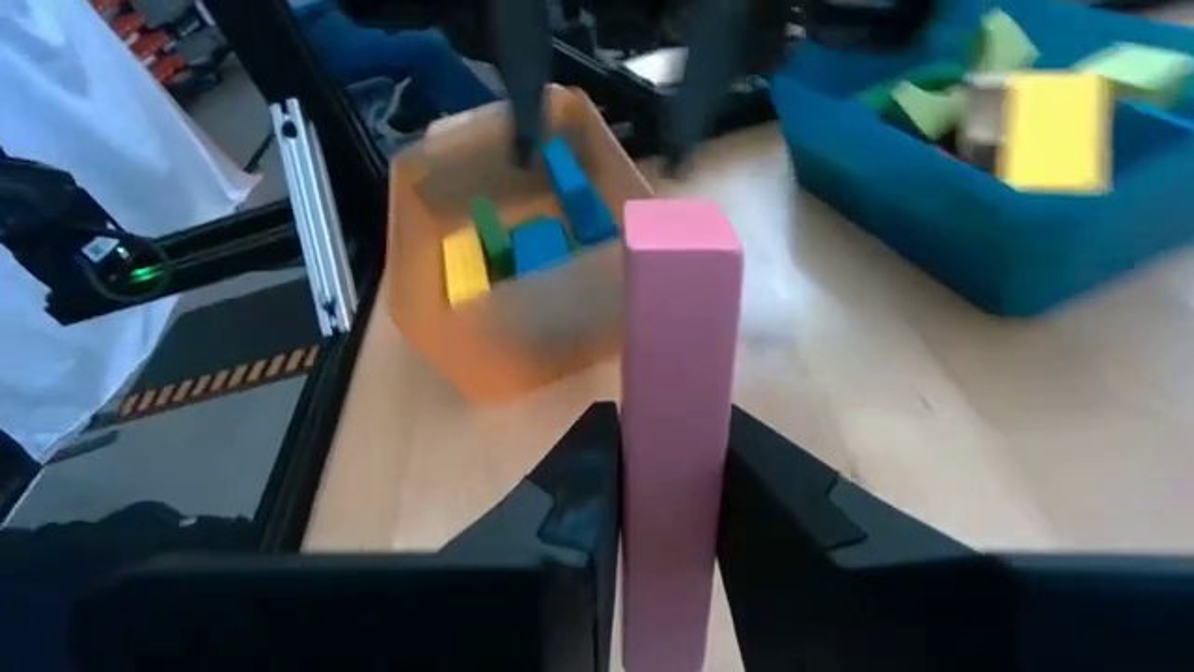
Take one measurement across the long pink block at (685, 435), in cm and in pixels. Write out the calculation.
Real span ≈ 1.5 cm
Endpoints: (621, 435), (728, 436)
Span in the image = √((728 − 621)² + (436 − 435)²) = 107 px
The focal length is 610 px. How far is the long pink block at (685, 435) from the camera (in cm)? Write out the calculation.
Depth = focal length × real span / span in the image = 610 × 1.5 / 107 = 8.6 cm
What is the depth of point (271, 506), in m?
0.281
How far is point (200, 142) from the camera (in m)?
2.773
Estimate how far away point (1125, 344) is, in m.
0.224
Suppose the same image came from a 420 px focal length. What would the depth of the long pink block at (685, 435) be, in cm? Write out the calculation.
Depth = focal length × real span / span in the image = 420 × 1.5 / 107 = 5.9 cm
